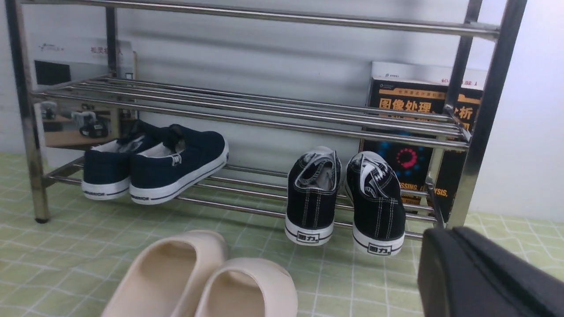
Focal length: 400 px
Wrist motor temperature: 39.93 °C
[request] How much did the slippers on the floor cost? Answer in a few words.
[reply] Can't tell from the photo.
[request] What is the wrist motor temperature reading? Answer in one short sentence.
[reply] The wrist motor temperature is 39.93 °C.
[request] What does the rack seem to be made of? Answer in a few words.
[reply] Shiny metal
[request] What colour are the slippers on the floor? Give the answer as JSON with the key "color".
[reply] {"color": "beige"}
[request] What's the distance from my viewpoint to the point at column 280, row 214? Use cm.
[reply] Approx. 71 cm
